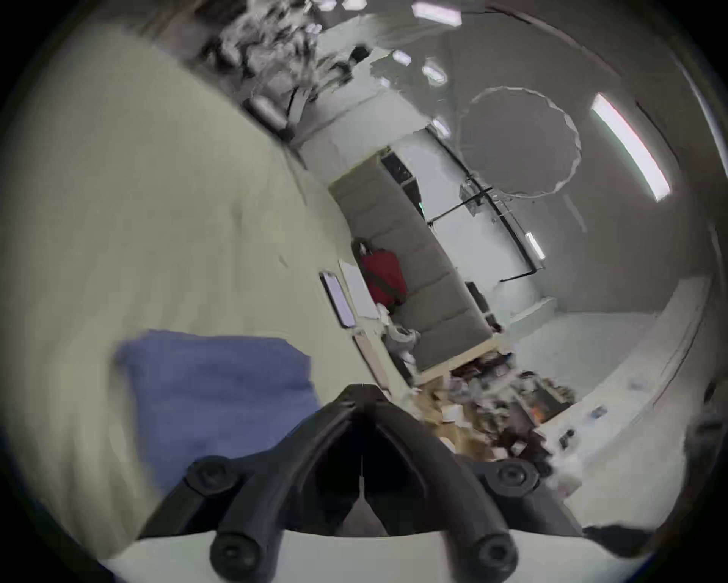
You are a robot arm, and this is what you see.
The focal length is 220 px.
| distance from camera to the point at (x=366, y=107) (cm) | 239.4 |
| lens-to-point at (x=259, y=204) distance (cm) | 46.7 |
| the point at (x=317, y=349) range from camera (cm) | 40.4 |
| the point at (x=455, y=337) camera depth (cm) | 83.6 |
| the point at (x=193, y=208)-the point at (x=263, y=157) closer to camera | point at (x=193, y=208) |
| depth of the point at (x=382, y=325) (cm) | 81.0 |
